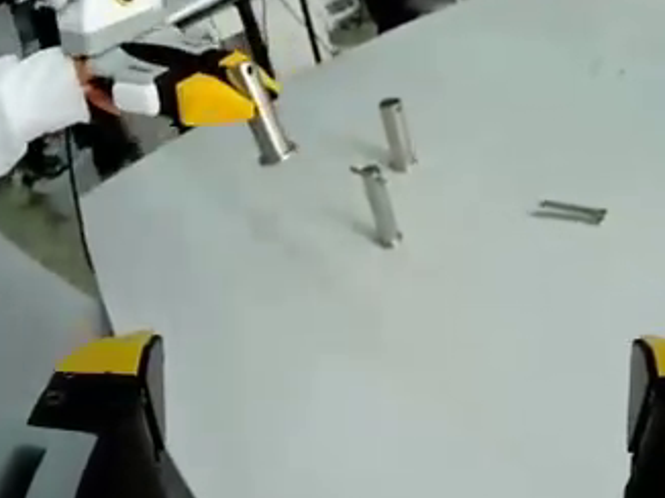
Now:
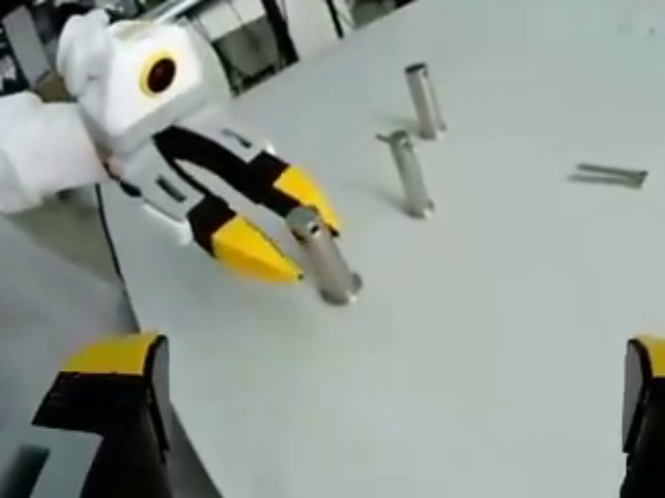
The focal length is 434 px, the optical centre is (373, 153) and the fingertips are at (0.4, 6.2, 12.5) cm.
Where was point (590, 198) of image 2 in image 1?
[553, 234]
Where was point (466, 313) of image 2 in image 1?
[431, 341]
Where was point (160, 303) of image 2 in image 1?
[140, 313]
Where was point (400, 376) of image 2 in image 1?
[370, 398]
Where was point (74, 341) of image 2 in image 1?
[63, 345]
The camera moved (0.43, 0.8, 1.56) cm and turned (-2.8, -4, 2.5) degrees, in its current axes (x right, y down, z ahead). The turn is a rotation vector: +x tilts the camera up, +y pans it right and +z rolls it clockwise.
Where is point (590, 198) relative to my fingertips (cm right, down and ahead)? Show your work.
Same point in image 1: (553, 234)
Lens distortion: too large to triangulate
Depth ≈ 25.6 cm
Right of the camera ≈ 14.1 cm
Down from the camera ≈ 2.9 cm
From the fingertips = (right, down, depth) − fingertips = (14.1, 2.9, 25.6) − (0.4, 6.2, 12.5) = (13.7, -3.3, 13.1) cm
Between the fingers? no
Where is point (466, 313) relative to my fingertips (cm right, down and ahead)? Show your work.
Same point in image 1: (431, 341)
Lens distortion: too large to triangulate
Depth ≈ 21.7 cm
Right of the camera ≈ 4.9 cm
Down from the camera ≈ 8.5 cm
From the fingertips = (right, down, depth) − fingertips = (4.9, 8.5, 21.7) − (0.4, 6.2, 12.5) = (4.5, 2.3, 9.2) cm
Between the fingers? no
